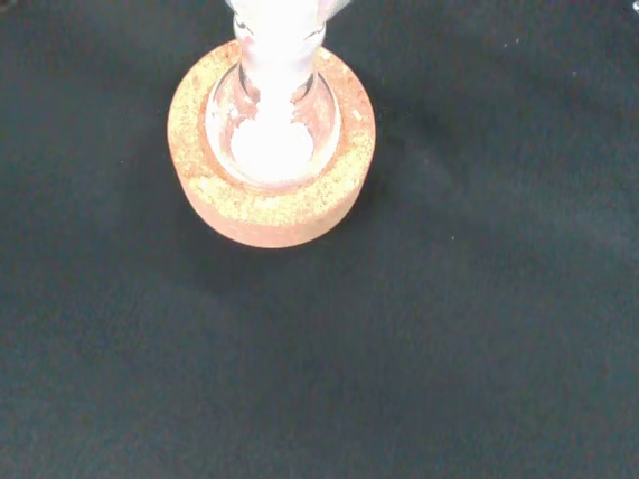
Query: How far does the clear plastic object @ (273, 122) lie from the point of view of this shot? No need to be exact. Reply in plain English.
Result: The z-distance from the camera to the clear plastic object @ (273, 122) is 24 cm.
